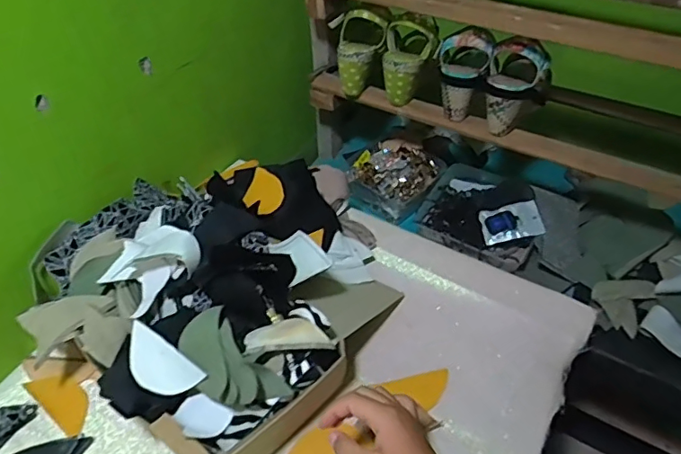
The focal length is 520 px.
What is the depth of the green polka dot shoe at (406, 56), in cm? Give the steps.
Edges: (425, 24), (388, 102)
Physical span parallel to the image plane ≈ 14.2 cm
Span in the image = √((425 - 388)² + (102 - 24)²) = 86 px
Depth = focal length · physical span / span in the image = 520 · 14.2 / 86 = 85.9 cm
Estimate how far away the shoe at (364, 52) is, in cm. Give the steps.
Edges: (367, 9), (348, 97)
Physical span parallel to the image plane ≈ 15.3 cm
Span in the image = √((367 - 348)² + (97 - 9)²) = 90 px
Depth = focal length · physical span / span in the image = 520 · 15.3 / 90 = 88.4 cm
